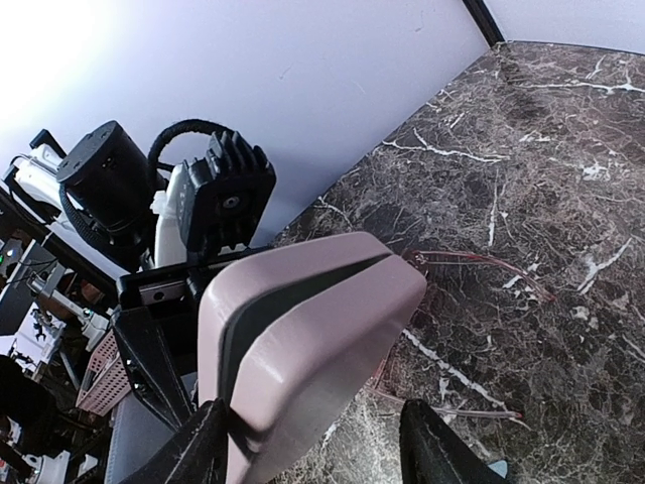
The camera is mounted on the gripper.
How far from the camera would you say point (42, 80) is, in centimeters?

That's 47.4cm.

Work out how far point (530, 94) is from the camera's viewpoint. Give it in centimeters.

The camera is 40.7cm from point (530, 94).

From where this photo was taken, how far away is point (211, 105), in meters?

0.584m or so.

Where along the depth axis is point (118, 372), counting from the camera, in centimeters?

Depth: 65.9cm.

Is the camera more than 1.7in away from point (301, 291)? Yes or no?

Yes

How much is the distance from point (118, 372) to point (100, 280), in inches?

Straight line: 8.4in.

